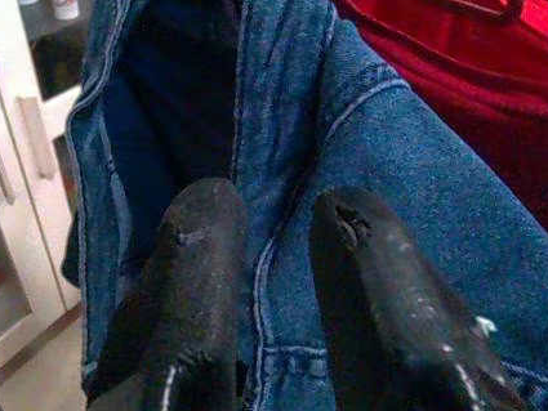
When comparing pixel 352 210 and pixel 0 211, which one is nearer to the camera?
pixel 352 210

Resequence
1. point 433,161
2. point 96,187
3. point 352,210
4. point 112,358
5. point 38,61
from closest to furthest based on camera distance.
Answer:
point 112,358, point 352,210, point 433,161, point 96,187, point 38,61

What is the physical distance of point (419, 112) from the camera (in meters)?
0.177

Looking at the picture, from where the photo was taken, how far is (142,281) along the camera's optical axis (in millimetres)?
69

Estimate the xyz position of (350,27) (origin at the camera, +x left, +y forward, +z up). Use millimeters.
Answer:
(-28, 194, 67)

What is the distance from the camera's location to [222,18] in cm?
22.3

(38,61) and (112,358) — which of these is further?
(38,61)

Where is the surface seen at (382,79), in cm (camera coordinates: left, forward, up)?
(-3.7, 18.1, 4.4)

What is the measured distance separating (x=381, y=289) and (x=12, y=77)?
0.732 meters

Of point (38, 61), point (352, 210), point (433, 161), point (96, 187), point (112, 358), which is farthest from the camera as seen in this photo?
point (38, 61)

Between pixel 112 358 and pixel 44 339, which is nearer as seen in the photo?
pixel 112 358

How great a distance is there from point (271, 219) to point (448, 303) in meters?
0.139

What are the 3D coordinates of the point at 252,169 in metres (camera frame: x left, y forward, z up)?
(0.008, 0.199, 0.014)

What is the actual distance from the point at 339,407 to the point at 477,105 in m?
0.213

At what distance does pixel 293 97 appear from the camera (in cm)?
19.4

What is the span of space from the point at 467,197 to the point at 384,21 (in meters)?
0.168

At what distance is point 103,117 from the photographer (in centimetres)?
27.1

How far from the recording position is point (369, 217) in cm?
8.1

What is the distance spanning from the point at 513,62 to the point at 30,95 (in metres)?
0.646

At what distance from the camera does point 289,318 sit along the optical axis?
187mm

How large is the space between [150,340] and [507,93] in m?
0.235

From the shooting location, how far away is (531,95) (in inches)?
9.52

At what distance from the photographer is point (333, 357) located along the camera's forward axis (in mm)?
81
